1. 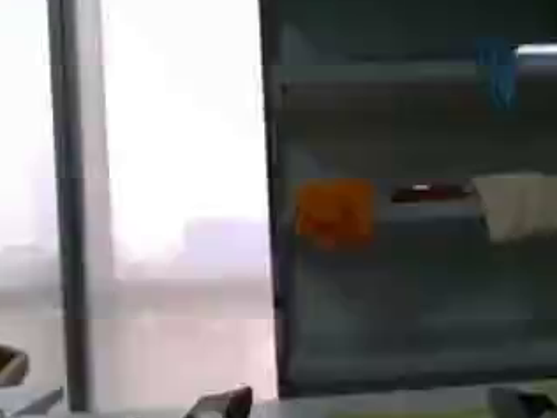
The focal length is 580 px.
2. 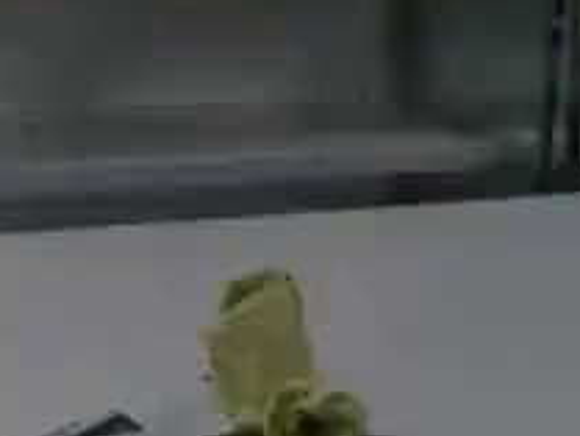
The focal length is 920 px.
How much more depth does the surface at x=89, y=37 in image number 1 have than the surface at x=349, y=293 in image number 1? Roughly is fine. The depth of the surface at x=89, y=37 in image number 1 exceeds that of the surface at x=349, y=293 in image number 1 by 0.3 metres.
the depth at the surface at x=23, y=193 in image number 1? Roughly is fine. The depth of the surface at x=23, y=193 in image number 1 is 2.0 metres.
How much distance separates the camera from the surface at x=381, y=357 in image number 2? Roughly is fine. The distance between the lens and the surface at x=381, y=357 in image number 2 is 0.4 metres.
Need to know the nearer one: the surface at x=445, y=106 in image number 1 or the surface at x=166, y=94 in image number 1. Comparing how far the surface at x=445, y=106 in image number 1 and the surface at x=166, y=94 in image number 1 are from the camera, the nearer is the surface at x=445, y=106 in image number 1.
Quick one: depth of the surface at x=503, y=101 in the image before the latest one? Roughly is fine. From where the picture was taken, the surface at x=503, y=101 in the image before the latest one is about 1.4 metres away.
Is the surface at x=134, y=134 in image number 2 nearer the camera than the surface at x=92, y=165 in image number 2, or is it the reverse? Looking at the surface at x=134, y=134 in image number 2 and the surface at x=92, y=165 in image number 2, what sits nearer the lens is the surface at x=92, y=165 in image number 2.
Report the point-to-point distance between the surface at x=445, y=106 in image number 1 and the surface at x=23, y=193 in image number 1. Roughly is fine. Measured point to point, the surface at x=445, y=106 in image number 1 and the surface at x=23, y=193 in image number 1 are 1.4 metres apart.
